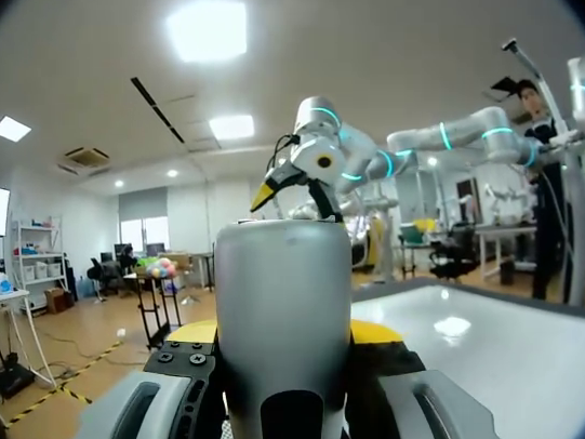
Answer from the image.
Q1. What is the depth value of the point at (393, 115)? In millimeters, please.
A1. 3090 mm.

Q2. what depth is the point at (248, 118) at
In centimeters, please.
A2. The camera is 288.5 cm from the point at (248, 118).

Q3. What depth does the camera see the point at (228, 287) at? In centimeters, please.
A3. It's 7.3 cm away.

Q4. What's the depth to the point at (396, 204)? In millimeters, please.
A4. About 2037 mm.

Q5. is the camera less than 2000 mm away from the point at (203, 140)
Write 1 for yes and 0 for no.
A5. 0

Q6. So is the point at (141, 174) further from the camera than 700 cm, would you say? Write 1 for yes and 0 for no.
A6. 0

